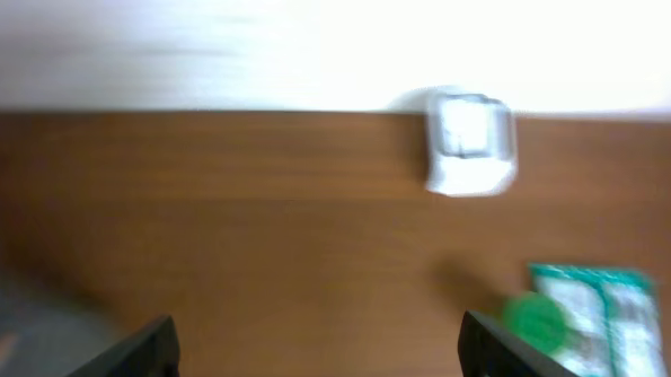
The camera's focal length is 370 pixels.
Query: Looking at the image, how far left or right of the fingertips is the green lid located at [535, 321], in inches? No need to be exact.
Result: 9 in to the right
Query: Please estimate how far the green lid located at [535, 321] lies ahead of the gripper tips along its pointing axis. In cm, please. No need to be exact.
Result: 22 cm
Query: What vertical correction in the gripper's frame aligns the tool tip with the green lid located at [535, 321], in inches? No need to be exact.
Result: 8 in down
